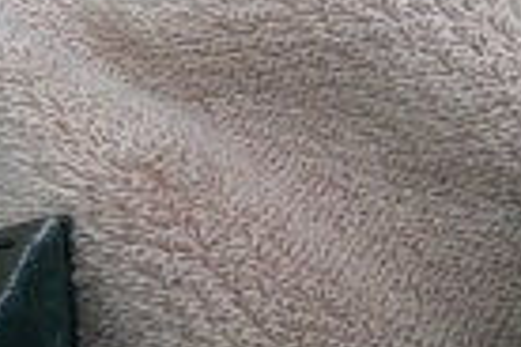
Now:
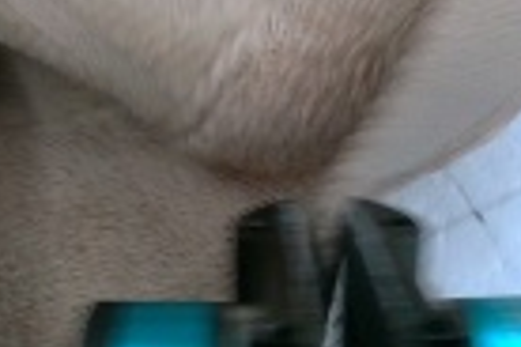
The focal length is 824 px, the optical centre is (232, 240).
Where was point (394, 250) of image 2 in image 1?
on the gripper
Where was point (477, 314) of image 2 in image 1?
on the gripper
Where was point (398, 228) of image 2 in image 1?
on the gripper
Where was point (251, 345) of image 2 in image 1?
on the gripper
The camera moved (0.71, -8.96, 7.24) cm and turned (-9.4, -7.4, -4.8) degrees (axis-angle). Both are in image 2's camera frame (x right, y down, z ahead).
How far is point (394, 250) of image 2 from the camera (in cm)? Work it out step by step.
Same point in image 1: it moves with the camera, so can't triangulate
Depth by eye ≈ 9.4 cm
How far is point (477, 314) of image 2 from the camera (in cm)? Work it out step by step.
Same point in image 1: it moves with the camera, so can't triangulate
Depth by eye ≈ 8.3 cm
